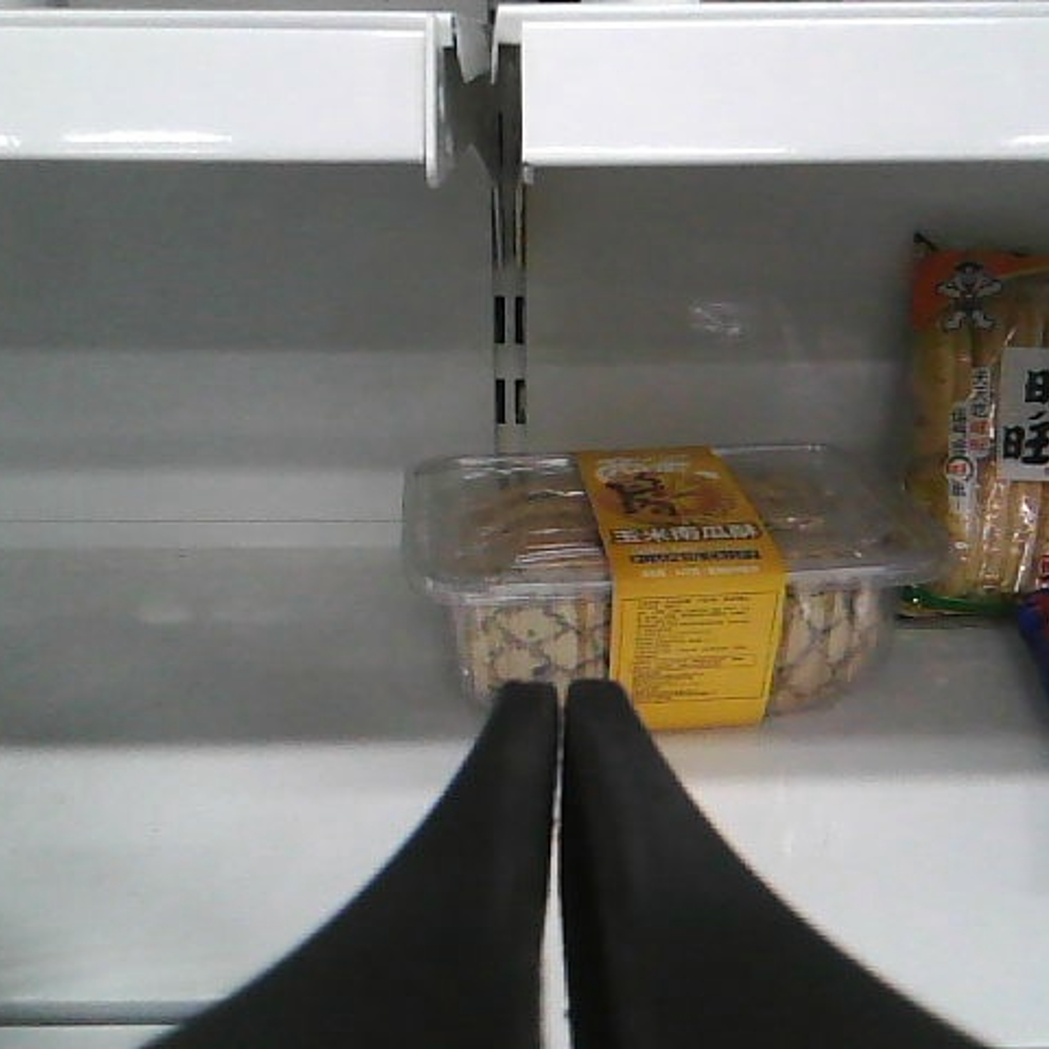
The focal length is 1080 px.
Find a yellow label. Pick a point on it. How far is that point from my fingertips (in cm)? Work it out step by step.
Where the fingertips would meet: at (565, 757), depth: about 12.0 cm
Yellow label: at (674, 578), depth: about 44.2 cm
Forward = object depth - fingertip depth = 44.2 - 12.0 = 32.2 cm
Right of the fingertips: about 4.5 cm
Down from the fingertips: about 0.7 cm
Straight-line distance = sqrt(forward^2 + right^2 + down^2) = sqrt(32.2^2 + 4.5^2 + 0.7^2) = 32.5 cm
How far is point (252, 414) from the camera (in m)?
0.645
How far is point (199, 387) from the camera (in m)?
0.639
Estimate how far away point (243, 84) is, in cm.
23.9
